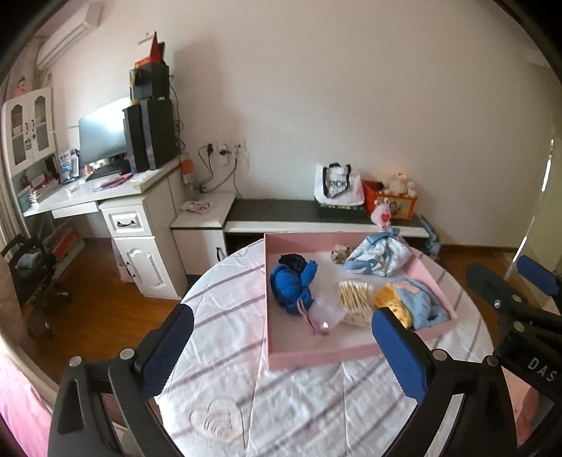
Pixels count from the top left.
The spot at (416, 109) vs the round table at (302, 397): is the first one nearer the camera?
no

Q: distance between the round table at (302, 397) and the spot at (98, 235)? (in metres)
About 2.164 metres.

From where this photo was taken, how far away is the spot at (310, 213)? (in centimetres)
Close to 127.1 centimetres.

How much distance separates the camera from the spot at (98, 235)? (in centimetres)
Estimated at 151.9 centimetres.

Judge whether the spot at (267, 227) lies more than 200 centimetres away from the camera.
no

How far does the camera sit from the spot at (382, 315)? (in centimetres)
10.2 centimetres from the camera.

